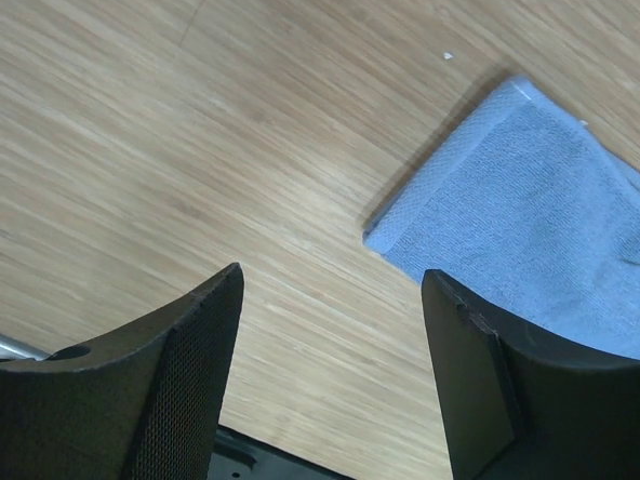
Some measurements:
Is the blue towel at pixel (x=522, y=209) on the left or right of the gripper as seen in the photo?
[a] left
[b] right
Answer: [b]
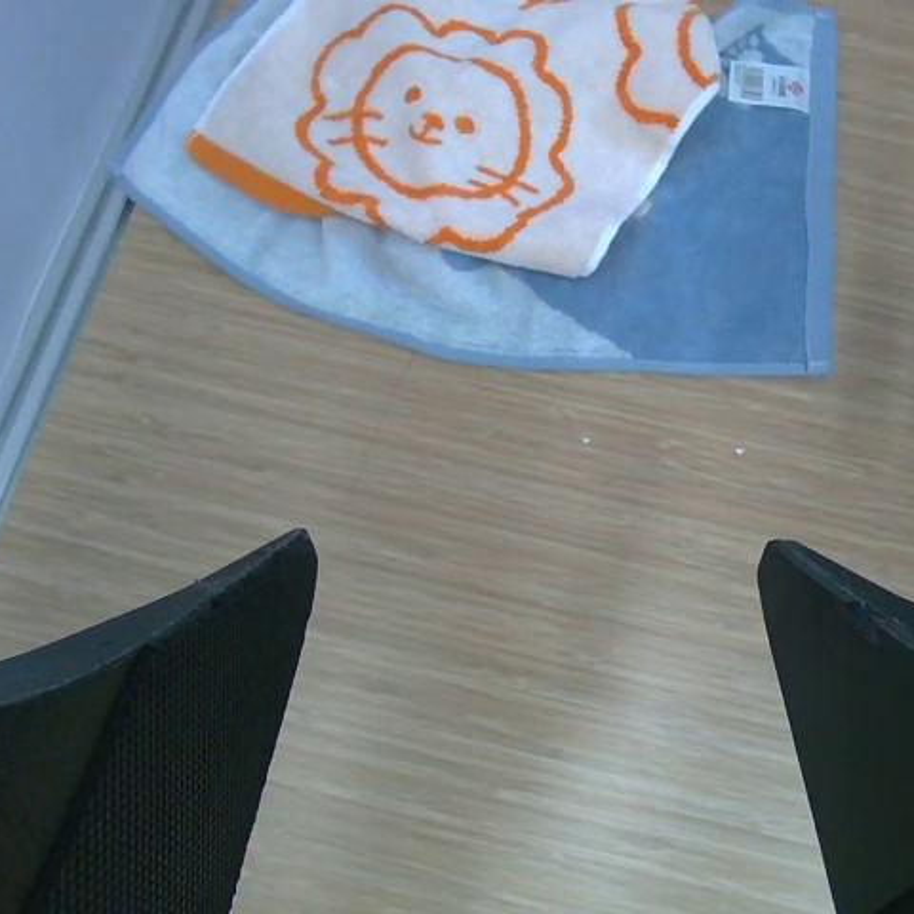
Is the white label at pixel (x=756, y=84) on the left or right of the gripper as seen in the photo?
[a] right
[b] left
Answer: [a]
